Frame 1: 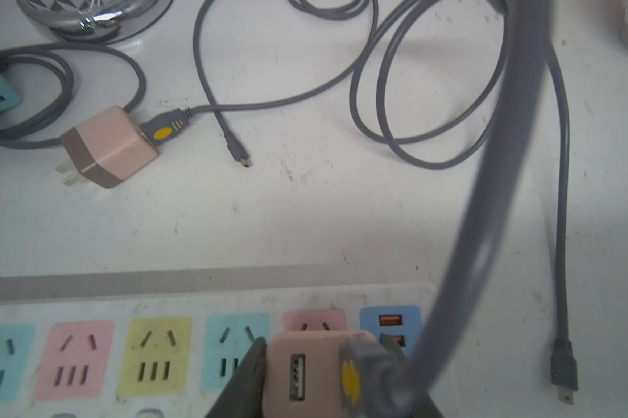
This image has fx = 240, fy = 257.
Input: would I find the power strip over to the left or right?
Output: Left
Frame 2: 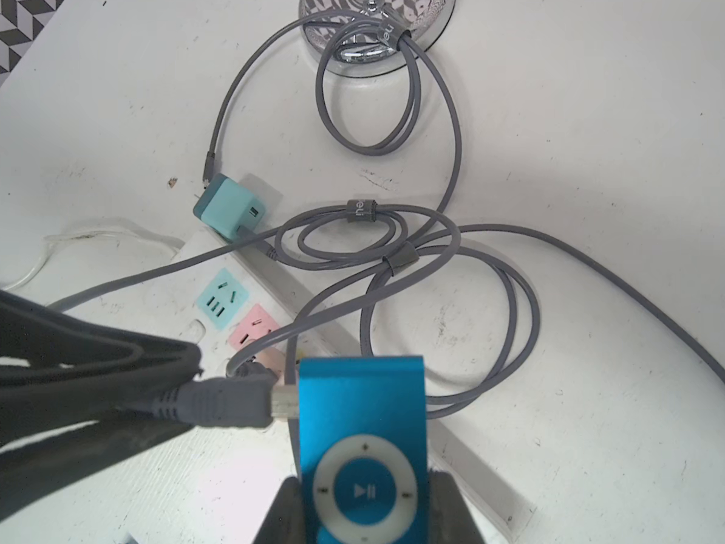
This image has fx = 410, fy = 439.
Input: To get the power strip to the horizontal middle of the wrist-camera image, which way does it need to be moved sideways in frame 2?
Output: Right
